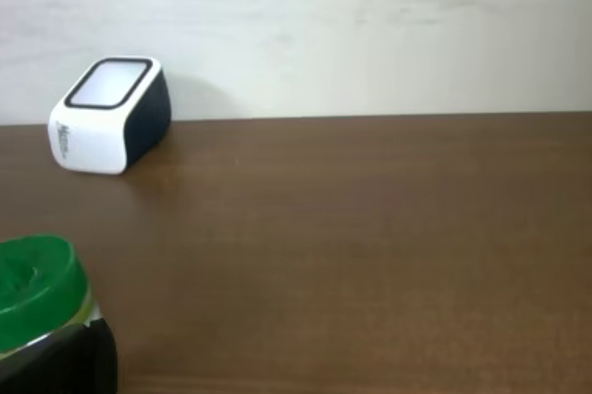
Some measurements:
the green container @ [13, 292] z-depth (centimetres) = 24.3
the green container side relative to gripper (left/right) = left
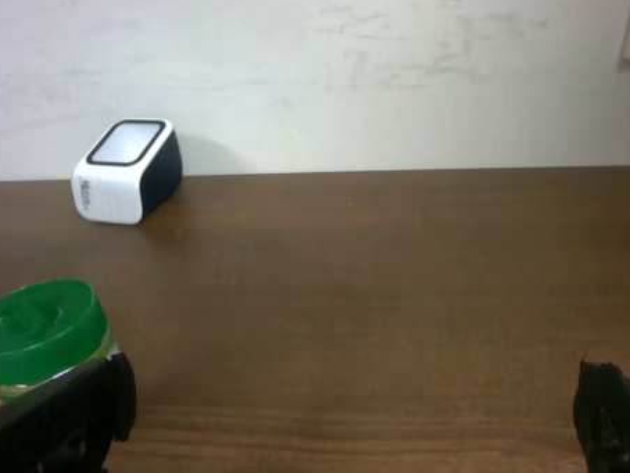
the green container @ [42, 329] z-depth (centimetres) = 24.4
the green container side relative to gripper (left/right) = left
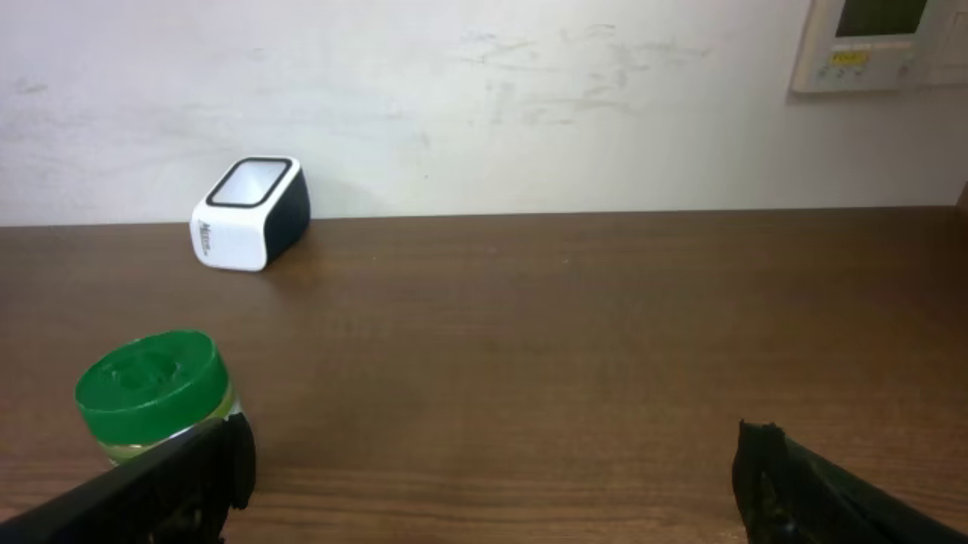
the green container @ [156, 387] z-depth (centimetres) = 24.3
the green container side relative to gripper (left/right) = left
